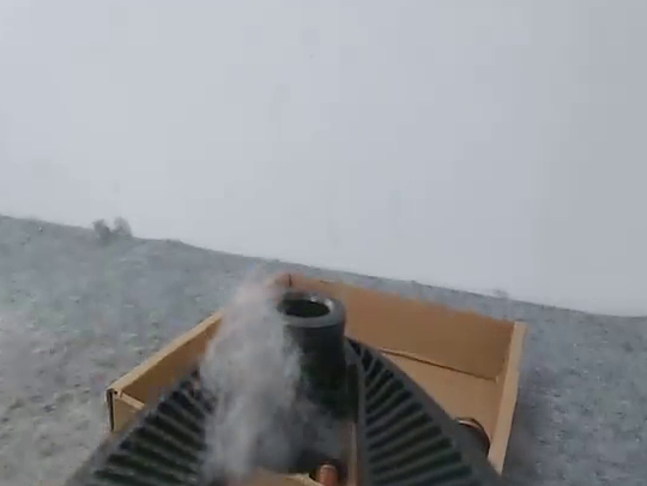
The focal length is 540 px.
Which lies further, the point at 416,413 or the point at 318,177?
the point at 318,177

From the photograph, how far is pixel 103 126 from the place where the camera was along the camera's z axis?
1.620 ft

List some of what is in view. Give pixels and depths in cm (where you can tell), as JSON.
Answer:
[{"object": "box", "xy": [440, 333], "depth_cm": 31.3}, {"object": "sleeve", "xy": [309, 325]}]

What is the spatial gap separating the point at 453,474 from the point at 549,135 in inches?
13.38

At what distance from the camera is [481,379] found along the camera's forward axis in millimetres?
309

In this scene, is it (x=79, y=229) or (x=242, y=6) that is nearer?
(x=242, y=6)

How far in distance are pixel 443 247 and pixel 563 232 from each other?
0.087 metres

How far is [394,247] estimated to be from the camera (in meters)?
0.437

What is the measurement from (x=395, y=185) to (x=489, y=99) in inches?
3.63

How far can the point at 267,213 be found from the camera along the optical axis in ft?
1.526

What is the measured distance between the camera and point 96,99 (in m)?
0.487

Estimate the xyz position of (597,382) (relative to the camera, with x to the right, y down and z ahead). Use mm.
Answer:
(159, 81, 313)

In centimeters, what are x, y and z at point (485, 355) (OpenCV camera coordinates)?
(9.2, 6.4, 30.5)

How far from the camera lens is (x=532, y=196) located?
390 millimetres

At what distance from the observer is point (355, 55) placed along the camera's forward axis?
1.310 ft

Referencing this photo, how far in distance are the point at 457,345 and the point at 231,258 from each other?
0.232 meters

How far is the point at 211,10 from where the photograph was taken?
0.425 m
